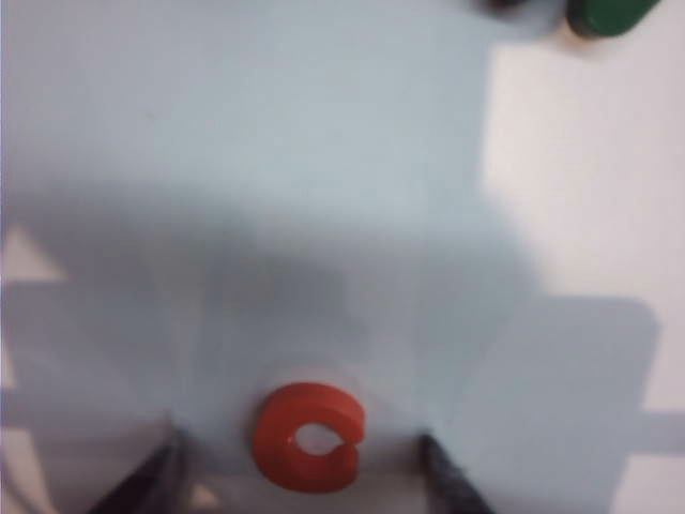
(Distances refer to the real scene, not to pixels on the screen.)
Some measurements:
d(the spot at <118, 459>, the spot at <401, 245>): 75 mm
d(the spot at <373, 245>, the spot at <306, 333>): 21 mm
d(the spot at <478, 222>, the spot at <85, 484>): 99 mm
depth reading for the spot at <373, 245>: 82 mm
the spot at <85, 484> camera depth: 105 mm
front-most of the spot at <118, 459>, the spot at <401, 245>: the spot at <401, 245>
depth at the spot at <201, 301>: 87 mm
